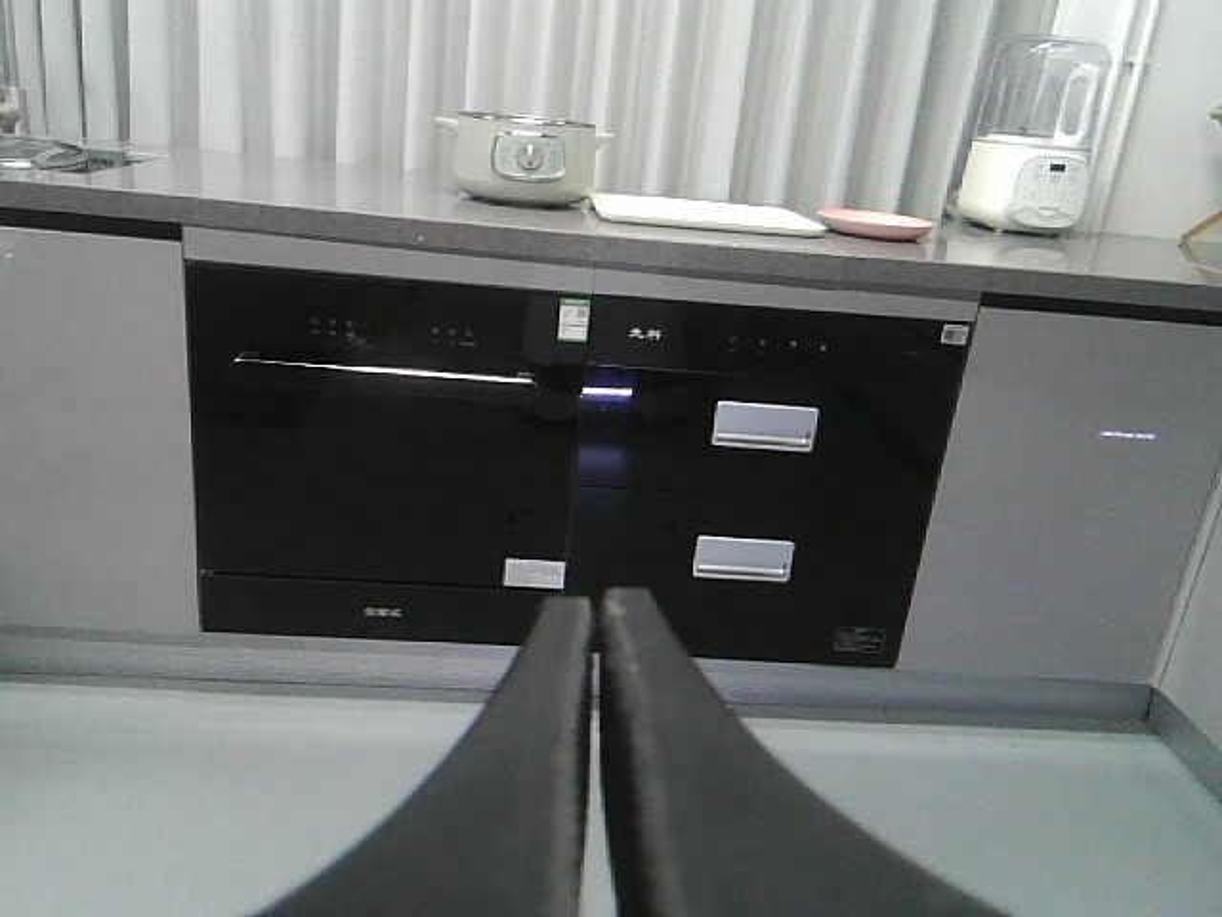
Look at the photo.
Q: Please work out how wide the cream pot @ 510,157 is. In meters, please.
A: 0.13 m
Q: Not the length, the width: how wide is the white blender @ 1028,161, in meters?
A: 0.23 m
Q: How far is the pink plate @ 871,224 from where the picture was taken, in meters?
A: 1.54 m
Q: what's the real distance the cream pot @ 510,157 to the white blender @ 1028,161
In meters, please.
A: 0.97 m
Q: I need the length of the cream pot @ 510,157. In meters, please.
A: 0.23 m
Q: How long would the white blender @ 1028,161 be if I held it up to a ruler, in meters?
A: 0.37 m
